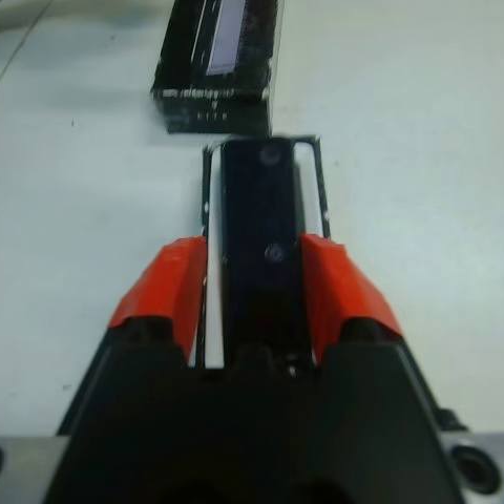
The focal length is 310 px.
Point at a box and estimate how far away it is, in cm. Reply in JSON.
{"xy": [216, 65], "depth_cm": 13.9}
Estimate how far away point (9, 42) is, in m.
0.194
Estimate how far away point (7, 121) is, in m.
0.173
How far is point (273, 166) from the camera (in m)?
0.120
